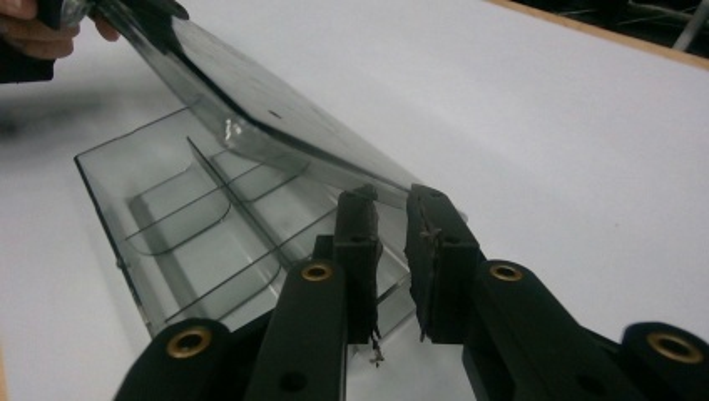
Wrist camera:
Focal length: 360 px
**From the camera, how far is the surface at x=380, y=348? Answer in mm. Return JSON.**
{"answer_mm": 170}

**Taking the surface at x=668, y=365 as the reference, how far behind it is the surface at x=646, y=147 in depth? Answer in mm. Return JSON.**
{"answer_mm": 195}

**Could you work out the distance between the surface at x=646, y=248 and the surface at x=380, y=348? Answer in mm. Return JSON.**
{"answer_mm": 157}

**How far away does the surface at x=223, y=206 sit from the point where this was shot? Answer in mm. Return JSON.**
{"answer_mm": 235}

